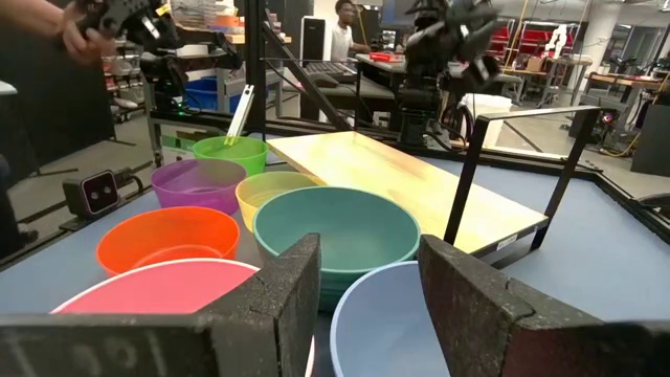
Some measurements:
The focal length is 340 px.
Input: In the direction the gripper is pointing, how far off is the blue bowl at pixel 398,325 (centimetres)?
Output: 12.8
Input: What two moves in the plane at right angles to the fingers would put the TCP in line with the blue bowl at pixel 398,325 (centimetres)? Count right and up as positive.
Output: (3.9, -14.7)
